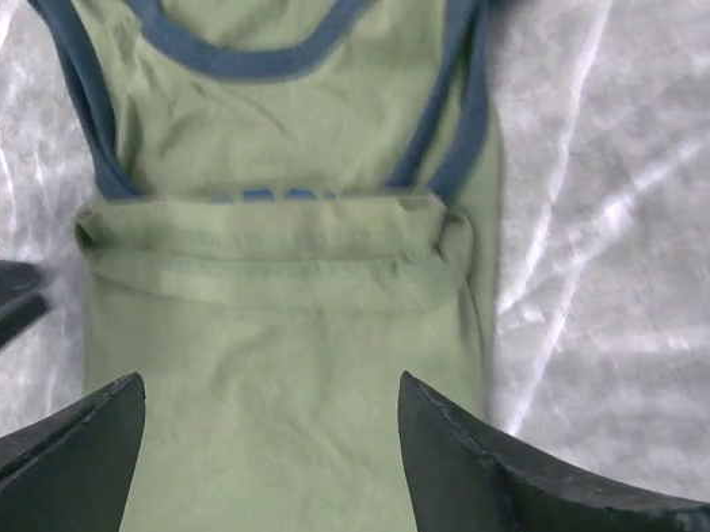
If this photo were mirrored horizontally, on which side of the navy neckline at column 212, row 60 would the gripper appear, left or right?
left
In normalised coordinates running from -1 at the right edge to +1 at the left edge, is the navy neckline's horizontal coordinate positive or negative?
positive
